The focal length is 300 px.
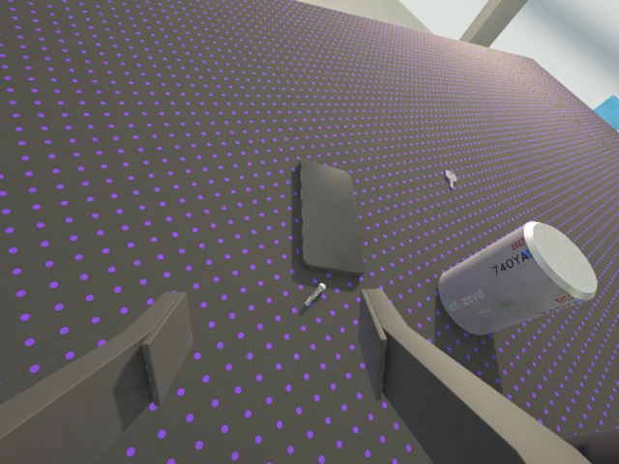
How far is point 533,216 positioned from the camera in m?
0.516

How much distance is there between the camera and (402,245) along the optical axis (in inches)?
13.63

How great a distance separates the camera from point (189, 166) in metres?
0.289

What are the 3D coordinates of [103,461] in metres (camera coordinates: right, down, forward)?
(-0.110, 0.123, 0.160)

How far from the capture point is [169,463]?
17.0 cm

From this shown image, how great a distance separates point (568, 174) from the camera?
703 millimetres

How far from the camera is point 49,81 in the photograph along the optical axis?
11.01 inches

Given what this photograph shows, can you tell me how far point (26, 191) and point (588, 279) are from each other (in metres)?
0.441

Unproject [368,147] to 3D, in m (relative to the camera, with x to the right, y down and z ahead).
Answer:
(0.084, -0.122, 0.431)

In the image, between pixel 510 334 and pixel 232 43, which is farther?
pixel 232 43

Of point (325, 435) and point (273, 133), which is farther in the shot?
point (273, 133)

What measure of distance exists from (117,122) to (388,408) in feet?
1.144

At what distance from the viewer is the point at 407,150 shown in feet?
1.544

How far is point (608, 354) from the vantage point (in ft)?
1.264

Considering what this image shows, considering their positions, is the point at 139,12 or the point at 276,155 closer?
the point at 276,155

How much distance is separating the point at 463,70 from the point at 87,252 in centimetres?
98.2

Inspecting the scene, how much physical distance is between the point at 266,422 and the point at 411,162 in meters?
0.391
